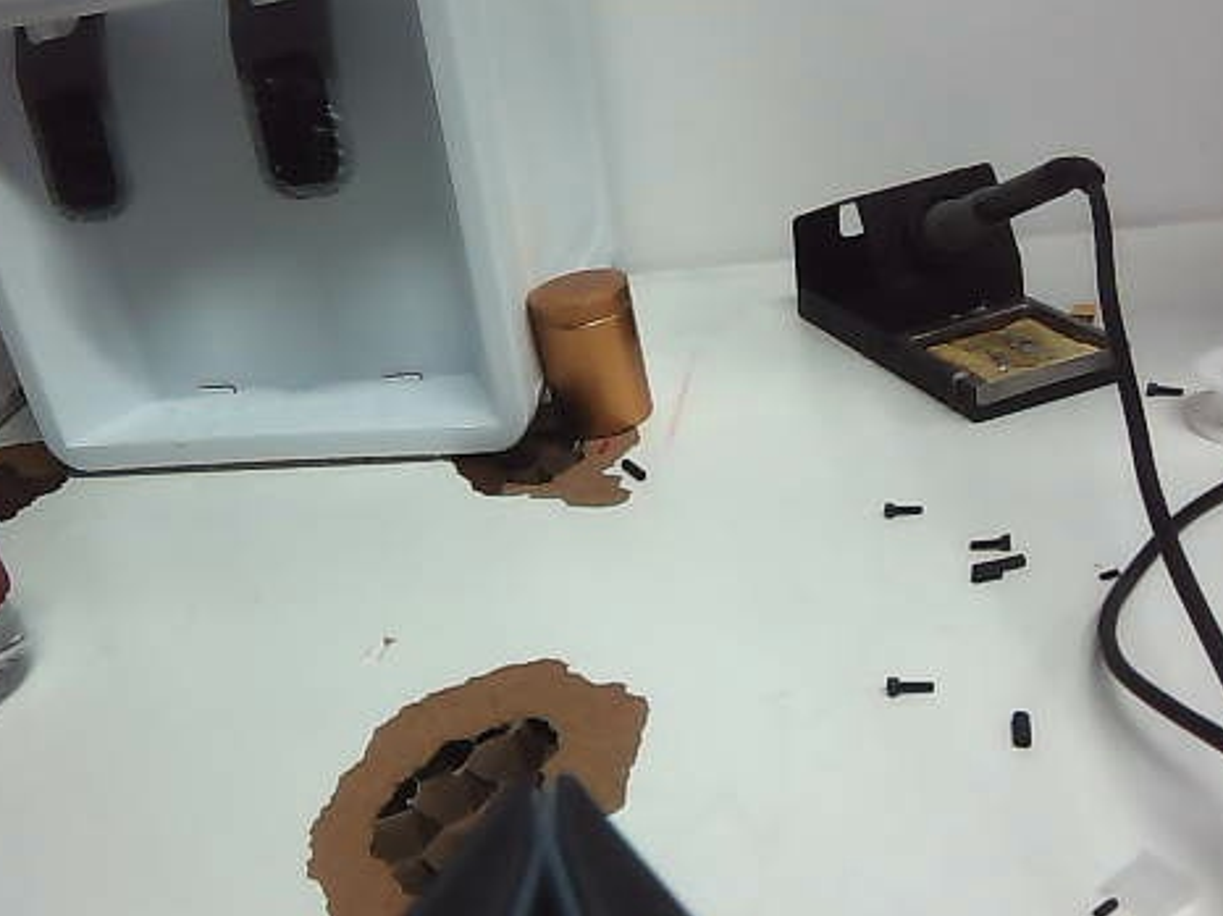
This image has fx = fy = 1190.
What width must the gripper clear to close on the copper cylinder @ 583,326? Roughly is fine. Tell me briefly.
Roughly 46 millimeters.

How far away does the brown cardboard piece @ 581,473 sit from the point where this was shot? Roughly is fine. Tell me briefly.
Maybe 529 millimeters.

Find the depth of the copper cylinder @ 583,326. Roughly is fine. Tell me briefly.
About 534 millimeters from the camera.

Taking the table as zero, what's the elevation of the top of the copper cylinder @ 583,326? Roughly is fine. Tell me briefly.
It reaches 63 millimeters.

